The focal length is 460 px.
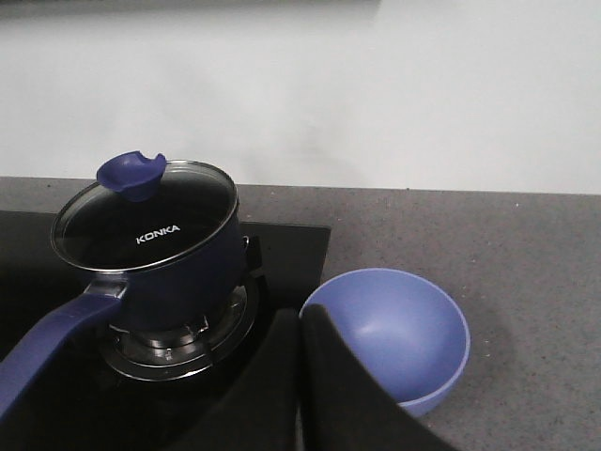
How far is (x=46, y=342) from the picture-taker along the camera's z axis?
0.319 meters

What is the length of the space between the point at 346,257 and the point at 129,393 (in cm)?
28.4

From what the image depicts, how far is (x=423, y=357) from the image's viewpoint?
0.437 metres

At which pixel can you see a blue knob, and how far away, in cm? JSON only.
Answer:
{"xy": [132, 175], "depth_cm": 40.7}

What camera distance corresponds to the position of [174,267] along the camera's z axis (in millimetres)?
384

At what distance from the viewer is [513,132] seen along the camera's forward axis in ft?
2.008

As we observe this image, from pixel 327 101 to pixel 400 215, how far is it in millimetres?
187

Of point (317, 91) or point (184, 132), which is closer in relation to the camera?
point (317, 91)

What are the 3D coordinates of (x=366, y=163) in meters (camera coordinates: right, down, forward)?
(0.092, -0.078, 0.675)

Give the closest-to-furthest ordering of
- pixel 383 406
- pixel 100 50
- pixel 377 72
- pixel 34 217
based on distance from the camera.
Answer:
pixel 383 406, pixel 377 72, pixel 100 50, pixel 34 217

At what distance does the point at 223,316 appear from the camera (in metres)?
0.501

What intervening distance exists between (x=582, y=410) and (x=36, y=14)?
0.778 m

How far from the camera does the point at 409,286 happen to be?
0.451 metres

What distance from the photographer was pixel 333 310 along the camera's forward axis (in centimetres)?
46.3

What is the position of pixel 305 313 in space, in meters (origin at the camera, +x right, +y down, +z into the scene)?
(0.000, 0.023, 0.109)

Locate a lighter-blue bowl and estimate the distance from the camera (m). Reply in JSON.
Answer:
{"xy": [390, 333], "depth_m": 0.467}

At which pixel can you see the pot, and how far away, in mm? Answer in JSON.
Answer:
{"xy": [179, 272], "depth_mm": 392}

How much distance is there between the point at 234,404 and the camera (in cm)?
7.3

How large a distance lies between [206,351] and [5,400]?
0.201 metres

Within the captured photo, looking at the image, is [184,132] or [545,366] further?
[184,132]
